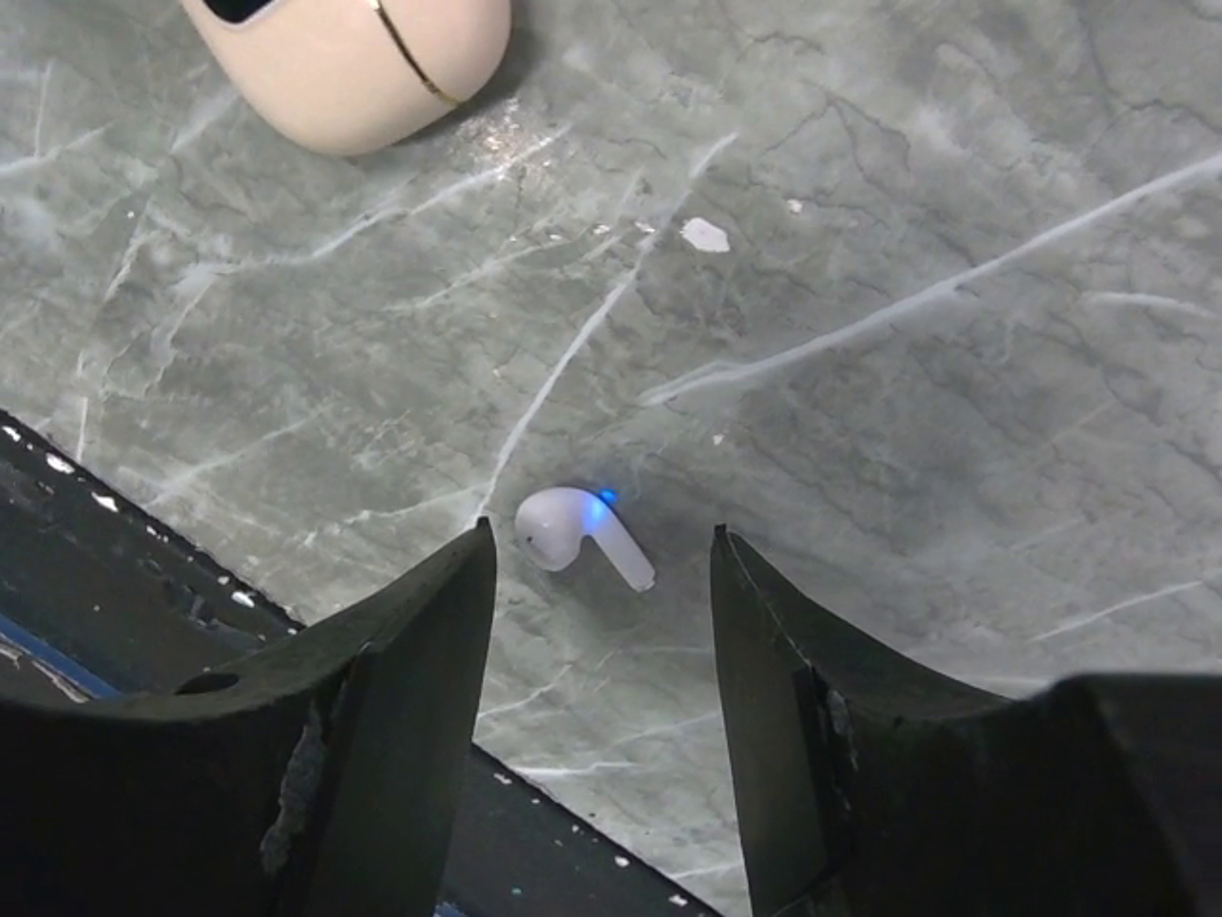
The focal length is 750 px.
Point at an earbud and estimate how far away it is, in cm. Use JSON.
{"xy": [558, 516], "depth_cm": 15.5}
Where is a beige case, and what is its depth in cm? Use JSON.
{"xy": [346, 75], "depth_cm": 10.4}
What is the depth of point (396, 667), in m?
0.09
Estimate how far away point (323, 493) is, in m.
0.17
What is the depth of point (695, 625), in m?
0.17
